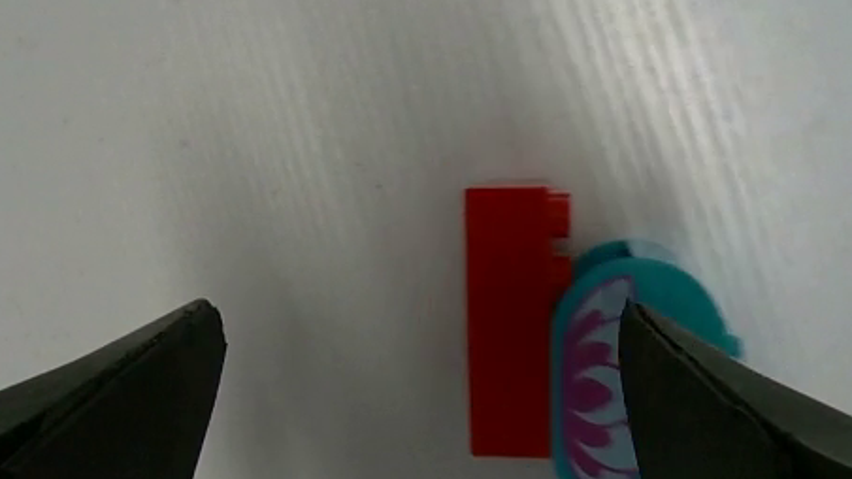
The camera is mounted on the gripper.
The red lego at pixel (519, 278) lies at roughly 16.8 centimeters from the camera.
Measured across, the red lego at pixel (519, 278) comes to 1.9 centimeters.
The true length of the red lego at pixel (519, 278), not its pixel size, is 6.4 centimeters.
